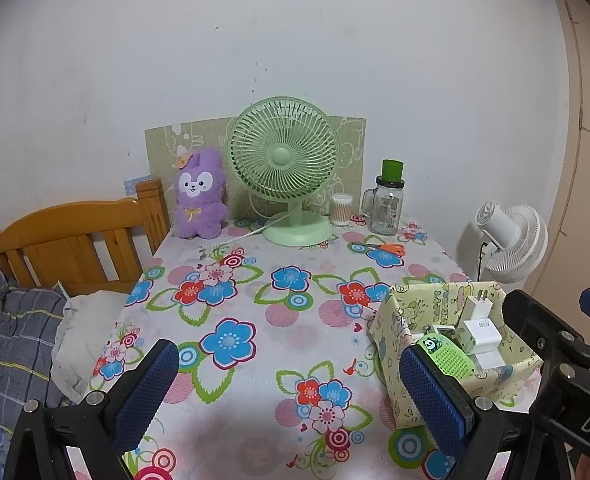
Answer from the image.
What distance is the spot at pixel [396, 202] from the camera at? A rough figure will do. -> 61 centimetres
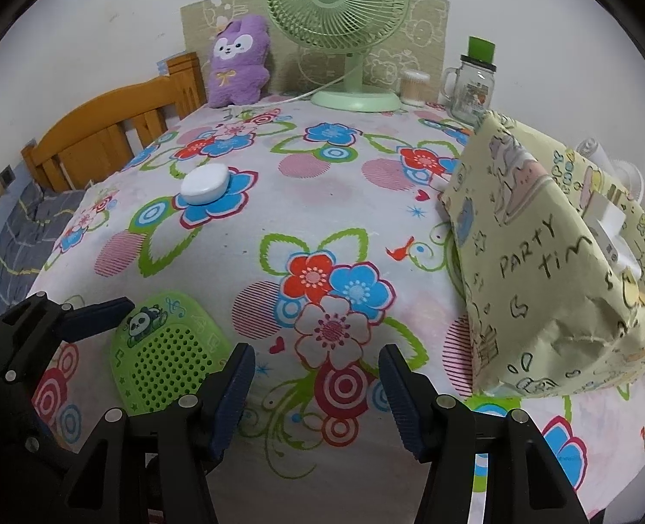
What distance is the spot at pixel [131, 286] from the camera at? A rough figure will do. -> 16 centimetres
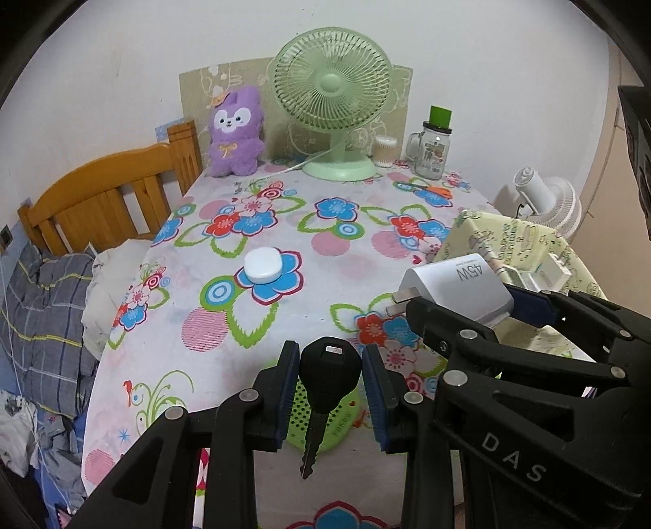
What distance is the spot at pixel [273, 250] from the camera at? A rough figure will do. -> 30 centimetres
